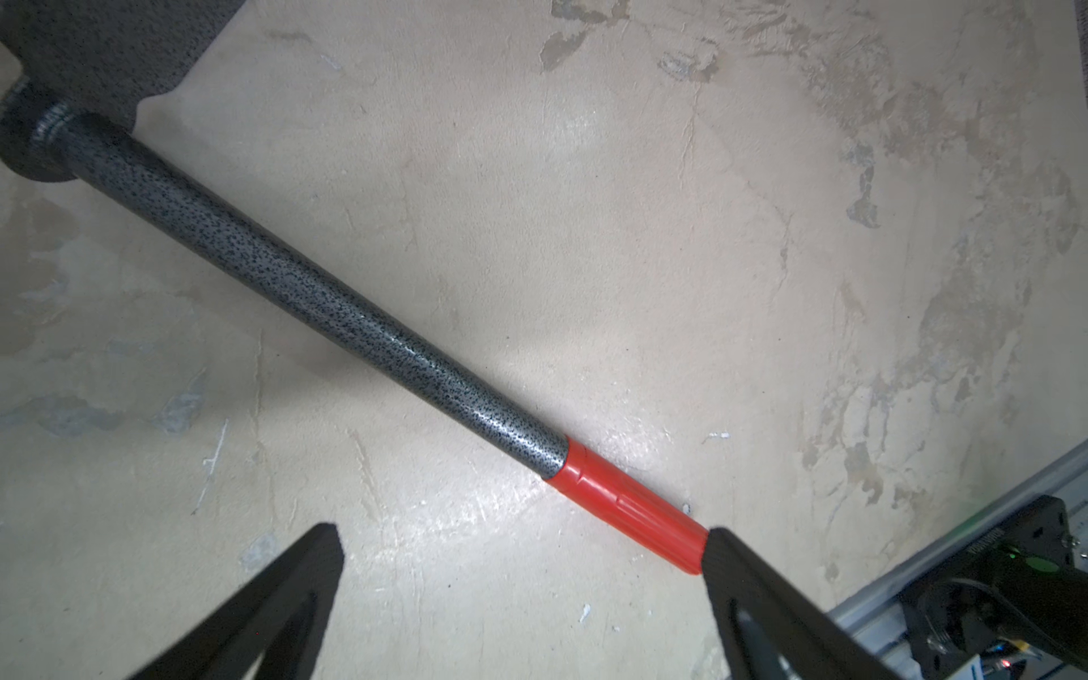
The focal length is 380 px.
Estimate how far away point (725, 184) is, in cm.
23.5
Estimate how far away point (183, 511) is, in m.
0.160
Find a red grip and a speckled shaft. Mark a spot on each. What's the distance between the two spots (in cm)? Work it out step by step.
Red grip: pixel (591, 480), depth ≈ 18.4 cm
Speckled shaft: pixel (96, 149), depth ≈ 13.0 cm
Gap across the image ≈ 21.9 cm
Depth gap = 18.4 - 13.0 = 5.4 cm
Total distance = √(gap across the image² + depth gap²) = √(21.9² + 5.4²) = 22.6 cm
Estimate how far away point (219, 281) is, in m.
0.164
